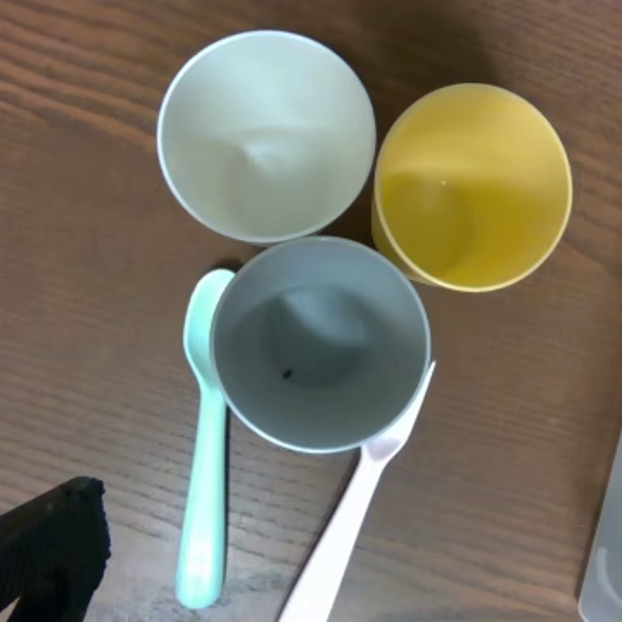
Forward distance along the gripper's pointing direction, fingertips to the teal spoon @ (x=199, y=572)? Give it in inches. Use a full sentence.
The approach-axis offset between the TCP and the teal spoon @ (x=199, y=572) is 4.4 inches.
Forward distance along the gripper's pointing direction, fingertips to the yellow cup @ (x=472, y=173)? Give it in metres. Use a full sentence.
Ignoring sideways offset, the yellow cup @ (x=472, y=173) is ahead of the fingertips along the gripper's pointing direction by 0.205 metres.
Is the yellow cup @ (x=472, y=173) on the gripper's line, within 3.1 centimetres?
no
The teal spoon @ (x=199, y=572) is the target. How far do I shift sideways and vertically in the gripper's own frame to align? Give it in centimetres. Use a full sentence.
The alignment correction needed for the teal spoon @ (x=199, y=572) in the tool frame is 7.9 centimetres left and 15.6 centimetres down.
